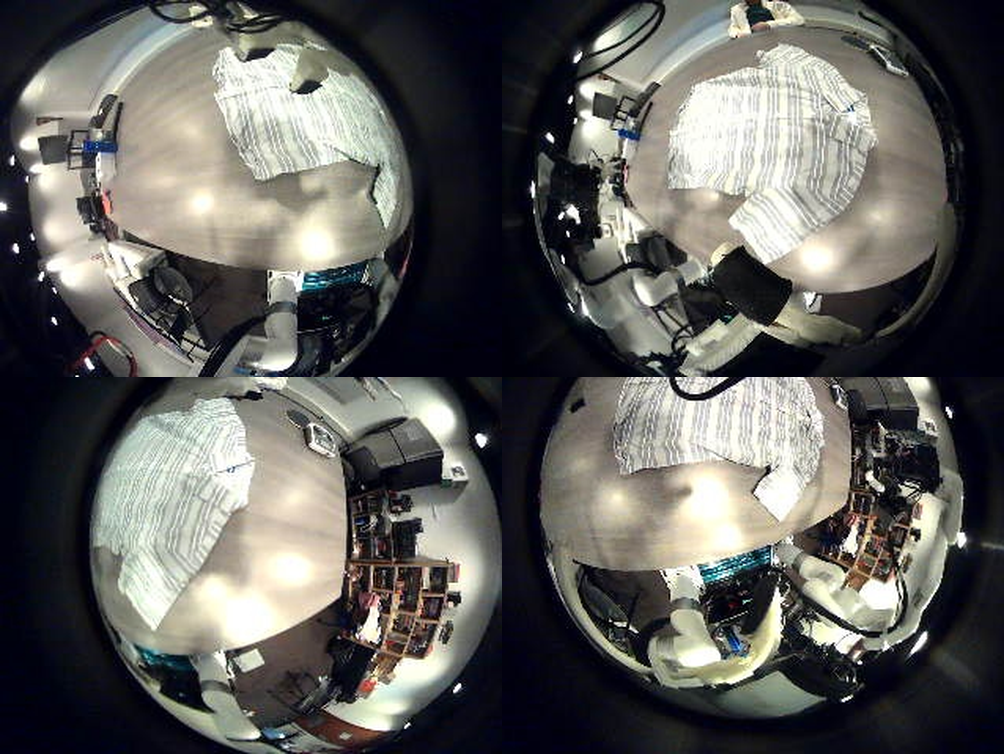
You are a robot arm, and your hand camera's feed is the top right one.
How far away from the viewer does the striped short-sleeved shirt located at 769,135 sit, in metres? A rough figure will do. Approx. 0.29 m
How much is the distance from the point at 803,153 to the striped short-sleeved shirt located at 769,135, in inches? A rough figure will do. Approx. 4 in
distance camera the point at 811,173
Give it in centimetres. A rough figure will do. Approx. 24 cm
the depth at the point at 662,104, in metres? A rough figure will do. Approx. 0.63 m
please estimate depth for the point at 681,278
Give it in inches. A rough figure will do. Approx. 14 in
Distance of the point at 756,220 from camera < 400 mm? Yes
